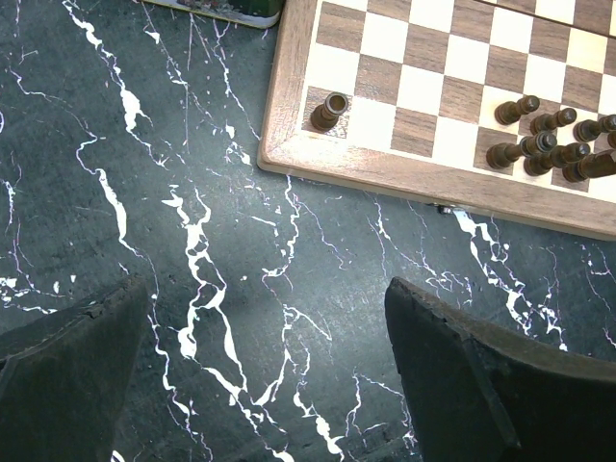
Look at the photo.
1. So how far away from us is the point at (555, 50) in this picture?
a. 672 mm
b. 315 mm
b. 315 mm
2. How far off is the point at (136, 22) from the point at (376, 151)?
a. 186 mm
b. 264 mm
a. 186 mm
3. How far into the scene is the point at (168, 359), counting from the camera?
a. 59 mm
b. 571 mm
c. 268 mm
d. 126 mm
c. 268 mm
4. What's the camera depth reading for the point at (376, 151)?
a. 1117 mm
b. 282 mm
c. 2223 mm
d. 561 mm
b. 282 mm
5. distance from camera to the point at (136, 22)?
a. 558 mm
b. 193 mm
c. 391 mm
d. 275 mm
d. 275 mm
